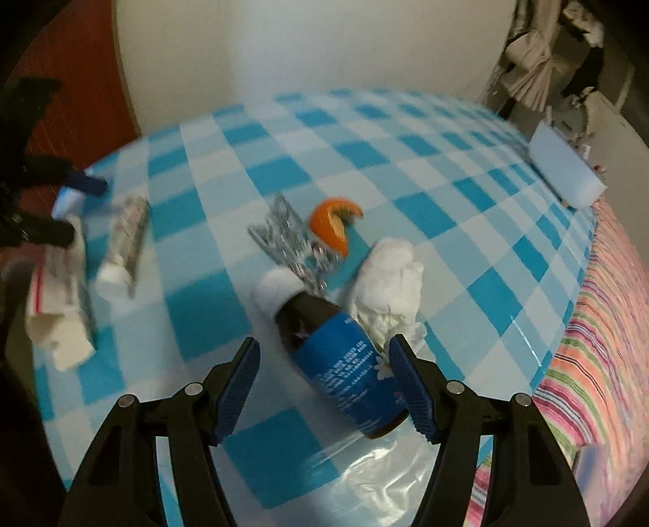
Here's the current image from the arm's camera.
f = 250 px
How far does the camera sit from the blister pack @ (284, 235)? Around 19.9 centimetres
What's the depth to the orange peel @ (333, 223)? Around 19.6 centimetres
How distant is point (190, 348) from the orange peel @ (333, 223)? Around 14.2 centimetres
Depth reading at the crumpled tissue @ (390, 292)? Around 15.5 centimetres
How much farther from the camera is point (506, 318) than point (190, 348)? Around 3.7 centimetres
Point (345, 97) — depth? Around 38.4 centimetres
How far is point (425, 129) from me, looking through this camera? Around 35.4 centimetres
